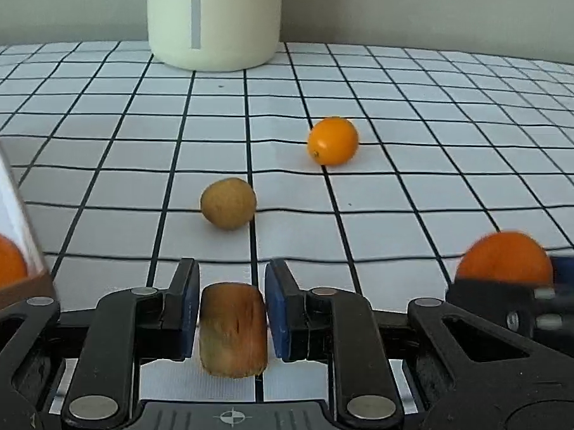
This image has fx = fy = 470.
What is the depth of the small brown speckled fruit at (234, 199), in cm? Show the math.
True span ≈ 2.7 cm
Edges: (206, 219), (251, 188)
Span in the image = √((251 - 206)² + (219 - 188)²) = 55 px
Depth = focal length · true span / span in the image = 470 · 2.7 / 55 = 23.1 cm
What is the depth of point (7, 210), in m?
0.245
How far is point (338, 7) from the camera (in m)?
0.540
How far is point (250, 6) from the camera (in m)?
0.416
